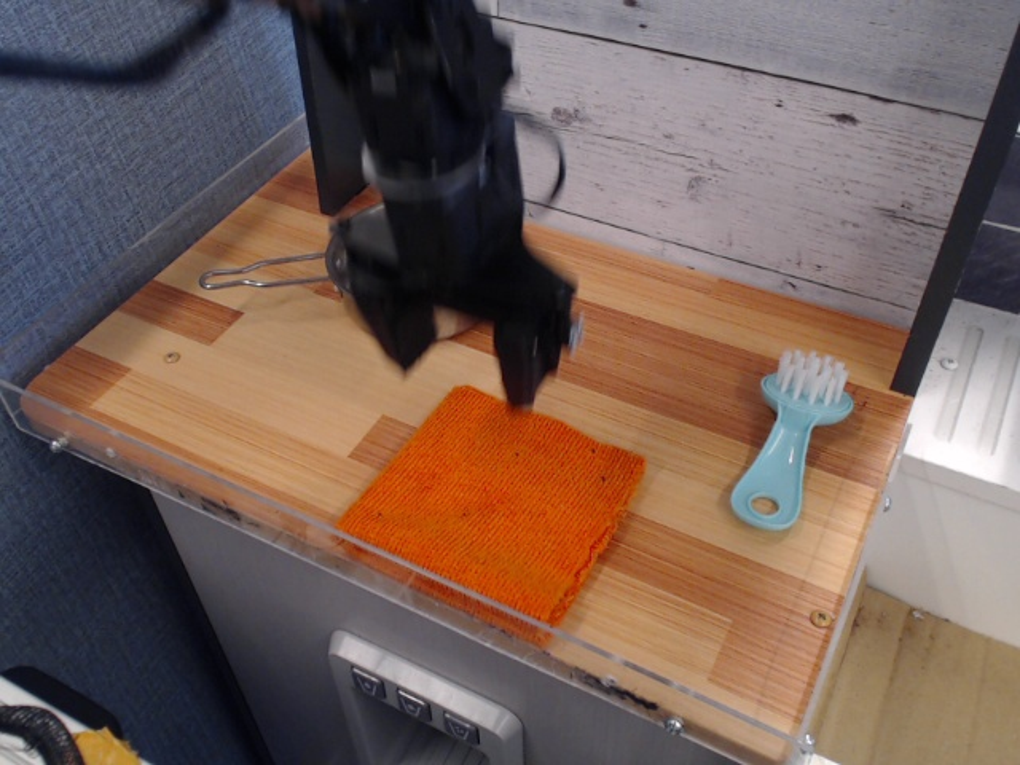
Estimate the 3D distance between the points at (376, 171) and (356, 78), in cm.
3.2
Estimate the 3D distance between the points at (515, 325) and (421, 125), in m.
0.08
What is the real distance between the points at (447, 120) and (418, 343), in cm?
12.8
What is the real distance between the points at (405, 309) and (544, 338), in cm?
7.0
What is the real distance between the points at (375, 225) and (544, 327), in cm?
7.7
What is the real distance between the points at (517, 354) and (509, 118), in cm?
8.2
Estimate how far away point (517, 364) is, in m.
0.35
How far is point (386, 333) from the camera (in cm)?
38.6
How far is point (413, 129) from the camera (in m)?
0.30
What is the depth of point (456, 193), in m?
0.32
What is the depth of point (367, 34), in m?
0.31
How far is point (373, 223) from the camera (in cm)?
36.7
